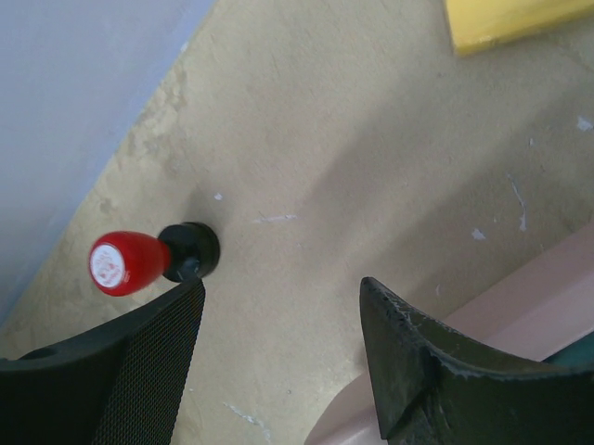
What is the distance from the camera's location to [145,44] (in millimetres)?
250

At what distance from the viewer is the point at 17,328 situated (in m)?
0.34

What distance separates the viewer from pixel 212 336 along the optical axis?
257mm

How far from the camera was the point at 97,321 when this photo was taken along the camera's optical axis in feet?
0.98

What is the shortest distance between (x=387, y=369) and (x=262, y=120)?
181 millimetres

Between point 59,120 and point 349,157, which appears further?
point 59,120

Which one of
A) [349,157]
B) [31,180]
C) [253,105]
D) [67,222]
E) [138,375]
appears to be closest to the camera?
[138,375]

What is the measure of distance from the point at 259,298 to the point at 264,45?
0.546ft

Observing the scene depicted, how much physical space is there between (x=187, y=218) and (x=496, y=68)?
0.700 ft

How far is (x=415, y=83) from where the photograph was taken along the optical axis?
0.660 feet

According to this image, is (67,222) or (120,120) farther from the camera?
(67,222)

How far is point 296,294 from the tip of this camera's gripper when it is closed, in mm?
86

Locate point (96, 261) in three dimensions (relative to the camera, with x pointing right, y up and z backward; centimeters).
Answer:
(-11.0, -1.9, -19.2)

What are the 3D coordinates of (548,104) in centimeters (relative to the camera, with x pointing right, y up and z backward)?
(12.3, 6.1, -17.8)

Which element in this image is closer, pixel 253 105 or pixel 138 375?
pixel 138 375

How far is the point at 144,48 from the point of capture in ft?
0.82

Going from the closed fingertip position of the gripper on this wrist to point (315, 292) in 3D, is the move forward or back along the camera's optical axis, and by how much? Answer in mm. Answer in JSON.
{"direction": "forward", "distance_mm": 79}

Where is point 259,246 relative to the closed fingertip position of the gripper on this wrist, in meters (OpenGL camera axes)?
(-0.020, 0.011, -0.092)

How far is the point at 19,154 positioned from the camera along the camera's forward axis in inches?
9.71

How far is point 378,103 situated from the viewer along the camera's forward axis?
20.9cm

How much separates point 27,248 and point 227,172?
20.6 cm

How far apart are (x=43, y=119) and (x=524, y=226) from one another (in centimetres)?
30.2

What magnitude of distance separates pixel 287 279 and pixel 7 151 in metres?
0.21

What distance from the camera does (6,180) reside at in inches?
9.97

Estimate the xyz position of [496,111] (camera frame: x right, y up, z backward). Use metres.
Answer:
(0.101, 0.060, -0.187)

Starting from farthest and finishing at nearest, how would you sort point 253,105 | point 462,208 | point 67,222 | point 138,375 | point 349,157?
1. point 67,222
2. point 253,105
3. point 349,157
4. point 462,208
5. point 138,375

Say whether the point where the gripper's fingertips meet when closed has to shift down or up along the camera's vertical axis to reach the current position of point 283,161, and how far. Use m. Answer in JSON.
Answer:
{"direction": "up", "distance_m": 0.066}
